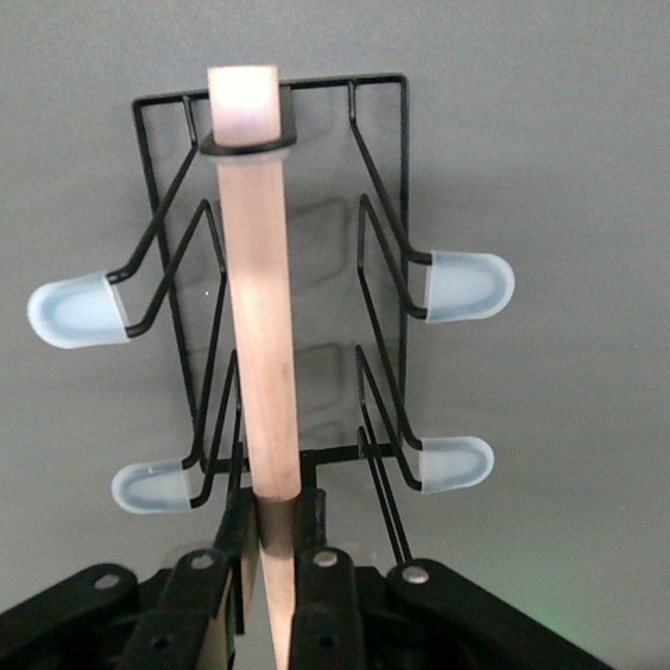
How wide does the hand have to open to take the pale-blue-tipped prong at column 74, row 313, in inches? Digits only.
0.9
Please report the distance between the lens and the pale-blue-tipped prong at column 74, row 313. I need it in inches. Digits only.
5.0
